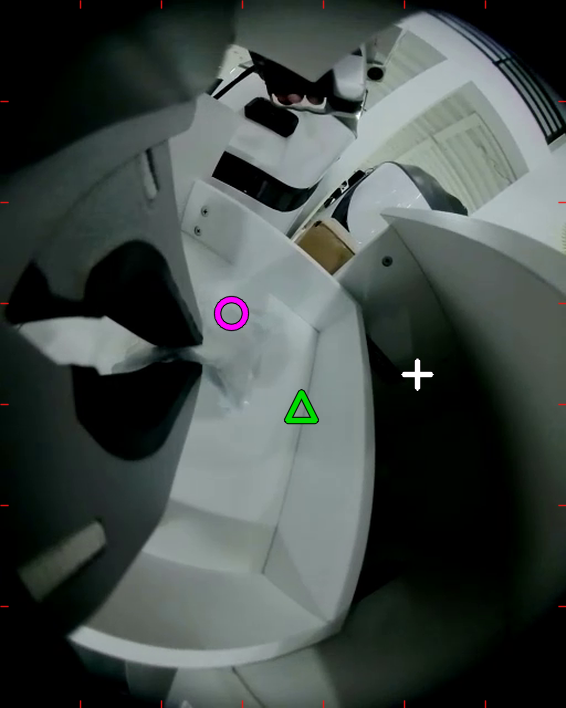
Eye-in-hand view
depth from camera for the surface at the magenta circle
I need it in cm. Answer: 19.8 centimetres
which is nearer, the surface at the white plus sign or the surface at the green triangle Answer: The surface at the green triangle
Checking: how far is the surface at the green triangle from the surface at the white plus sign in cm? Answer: 31.6 centimetres
